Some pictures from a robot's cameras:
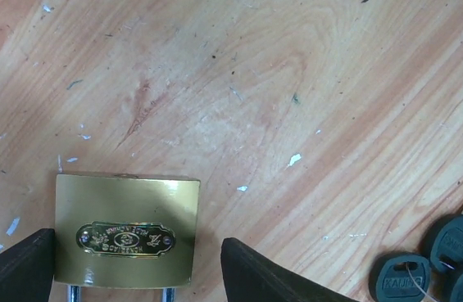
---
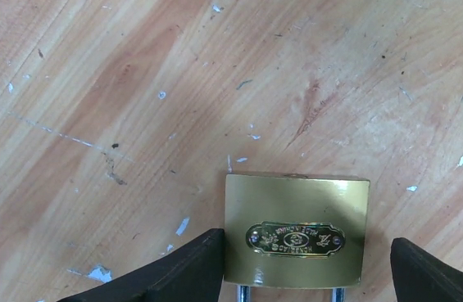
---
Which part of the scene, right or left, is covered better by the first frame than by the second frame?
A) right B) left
A)
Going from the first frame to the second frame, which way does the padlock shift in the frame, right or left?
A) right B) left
A)
